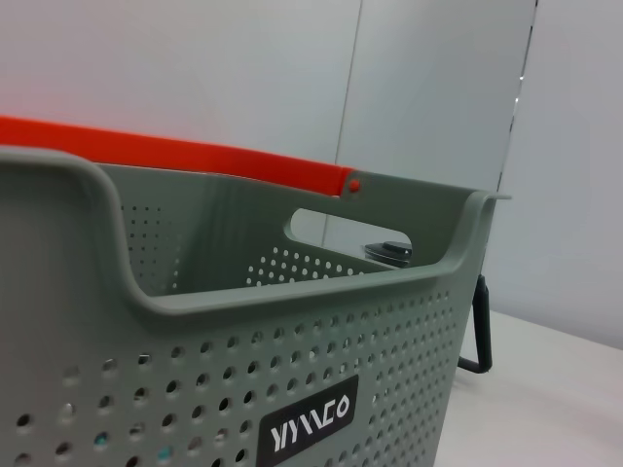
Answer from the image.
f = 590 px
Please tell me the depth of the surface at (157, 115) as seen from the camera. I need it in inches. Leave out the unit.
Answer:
18.0
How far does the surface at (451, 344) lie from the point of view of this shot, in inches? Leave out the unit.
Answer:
12.9
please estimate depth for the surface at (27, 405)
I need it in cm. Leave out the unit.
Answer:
14.0
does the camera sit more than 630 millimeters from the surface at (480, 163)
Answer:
Yes.
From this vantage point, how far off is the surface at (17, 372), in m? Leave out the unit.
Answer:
0.136
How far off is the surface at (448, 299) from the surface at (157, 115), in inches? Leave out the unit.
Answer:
10.7
